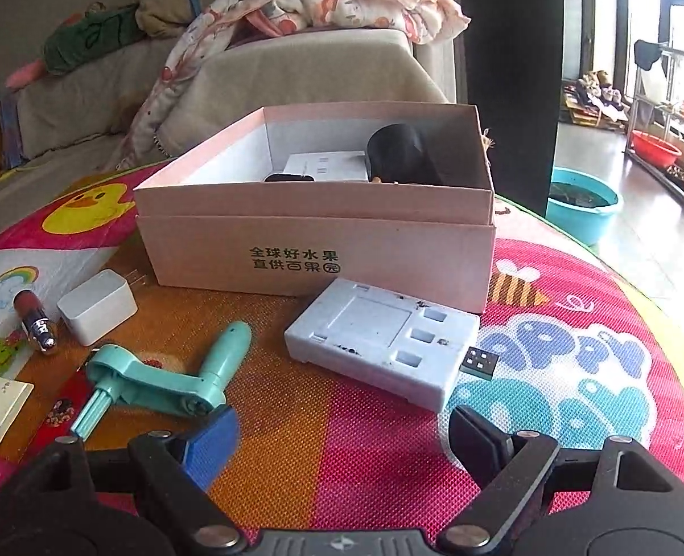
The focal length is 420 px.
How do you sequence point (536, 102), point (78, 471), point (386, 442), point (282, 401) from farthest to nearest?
point (536, 102), point (282, 401), point (386, 442), point (78, 471)

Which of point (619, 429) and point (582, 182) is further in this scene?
point (582, 182)

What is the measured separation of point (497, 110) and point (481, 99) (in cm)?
5.1

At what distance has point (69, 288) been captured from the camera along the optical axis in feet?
0.893

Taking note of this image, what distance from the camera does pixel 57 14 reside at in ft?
3.565

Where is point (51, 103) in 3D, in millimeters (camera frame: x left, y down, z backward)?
(973, -610, -1102)

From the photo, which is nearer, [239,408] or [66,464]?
[66,464]

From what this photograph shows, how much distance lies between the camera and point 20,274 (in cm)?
29.3

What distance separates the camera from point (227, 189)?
0.681ft

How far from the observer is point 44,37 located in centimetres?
113.2

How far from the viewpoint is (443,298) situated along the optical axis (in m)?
0.212

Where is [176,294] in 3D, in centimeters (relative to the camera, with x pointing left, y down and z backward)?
(10.2, 0.9, -25.0)

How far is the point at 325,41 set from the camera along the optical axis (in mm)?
433

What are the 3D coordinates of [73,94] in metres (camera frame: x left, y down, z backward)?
(0.861, -0.611, -1.082)

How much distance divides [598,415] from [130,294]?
0.256m

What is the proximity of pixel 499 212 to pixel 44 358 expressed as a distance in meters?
0.335

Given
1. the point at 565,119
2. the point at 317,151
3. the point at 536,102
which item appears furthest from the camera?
the point at 565,119

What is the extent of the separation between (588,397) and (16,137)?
173.3cm

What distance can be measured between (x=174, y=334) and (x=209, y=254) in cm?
4.9

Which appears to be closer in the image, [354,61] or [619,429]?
[619,429]

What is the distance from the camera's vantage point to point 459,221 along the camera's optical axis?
18.8cm

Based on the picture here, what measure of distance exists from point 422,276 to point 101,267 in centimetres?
23.9

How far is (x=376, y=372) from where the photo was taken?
0.170 meters
